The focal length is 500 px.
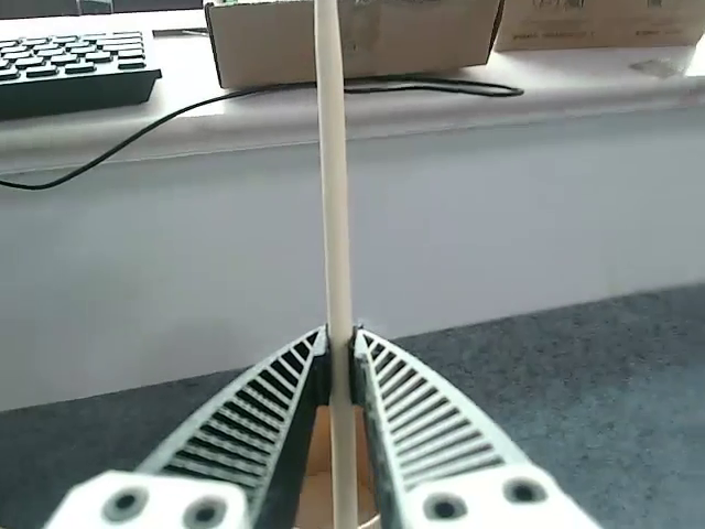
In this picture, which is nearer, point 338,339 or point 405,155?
point 338,339

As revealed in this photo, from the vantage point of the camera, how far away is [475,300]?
506mm

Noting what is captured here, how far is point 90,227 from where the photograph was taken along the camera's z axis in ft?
1.141

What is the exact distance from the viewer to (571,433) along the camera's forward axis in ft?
1.405

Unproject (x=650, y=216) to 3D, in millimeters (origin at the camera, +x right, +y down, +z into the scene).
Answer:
(293, -46, 492)

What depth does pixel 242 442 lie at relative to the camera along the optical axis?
0.091 meters

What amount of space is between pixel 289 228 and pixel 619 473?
328 millimetres

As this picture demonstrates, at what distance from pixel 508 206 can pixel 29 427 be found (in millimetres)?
461

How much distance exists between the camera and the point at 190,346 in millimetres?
444

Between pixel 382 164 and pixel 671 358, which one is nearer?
pixel 382 164

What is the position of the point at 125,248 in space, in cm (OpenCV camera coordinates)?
(-16.7, -1.1, 36.6)

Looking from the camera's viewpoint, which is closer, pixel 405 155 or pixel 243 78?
pixel 243 78

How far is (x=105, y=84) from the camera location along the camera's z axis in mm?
287

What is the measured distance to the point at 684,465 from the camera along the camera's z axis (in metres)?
0.403

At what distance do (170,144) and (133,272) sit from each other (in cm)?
12.4

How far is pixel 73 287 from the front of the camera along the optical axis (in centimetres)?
37.5

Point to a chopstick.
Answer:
(333,165)

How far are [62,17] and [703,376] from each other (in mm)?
695
